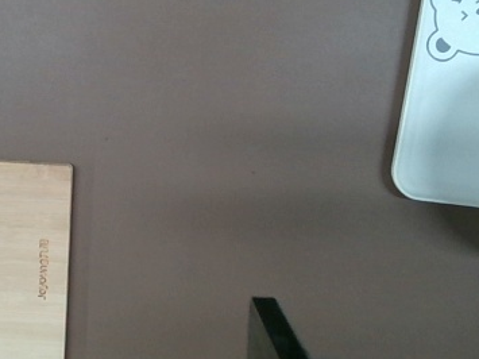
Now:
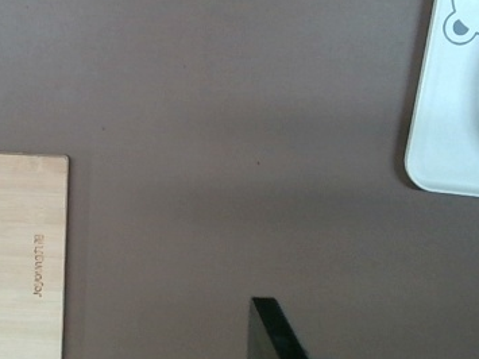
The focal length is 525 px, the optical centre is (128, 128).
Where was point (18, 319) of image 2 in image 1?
[23, 321]
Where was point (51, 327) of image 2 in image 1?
[55, 329]
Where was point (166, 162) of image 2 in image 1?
[165, 171]
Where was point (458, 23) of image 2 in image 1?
[440, 41]
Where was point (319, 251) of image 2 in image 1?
[310, 257]
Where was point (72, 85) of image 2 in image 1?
[76, 98]
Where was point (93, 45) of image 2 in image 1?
[97, 59]
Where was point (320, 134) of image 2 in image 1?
[311, 145]
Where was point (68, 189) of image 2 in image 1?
[72, 196]
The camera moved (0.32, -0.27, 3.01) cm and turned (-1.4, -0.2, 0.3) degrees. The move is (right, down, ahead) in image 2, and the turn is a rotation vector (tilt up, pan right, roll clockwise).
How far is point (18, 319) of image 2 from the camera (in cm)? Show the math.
Match in image 1: (23, 321)
Lens distortion: small
With the camera's turn undone = (23, 321) rotated by (1.4, 0.2, -0.3) degrees = (27, 307)
Shift in y = 307 - 319 = -12 px
Pixels from centre = 307 - 128 = 179 px
Depth = (focal length * move down - pixels from centre * move ahead) / shift = (525 * (-0.27) - 179 * 3.01) / (-12) = (-141.75 - 538.79) / (-12) = -680.54 / (-12) = 56.7 cm
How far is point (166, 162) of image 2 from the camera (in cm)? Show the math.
Match in image 1: (165, 171)
Lens distortion: small
With the camera's turn undone = (165, 171) rotated by (1.4, 0.2, -0.3) degrees = (167, 158)
Shift in y = 158 - 162 = -4 px, too small to triangulate
Estimated depth: about 55.6 cm
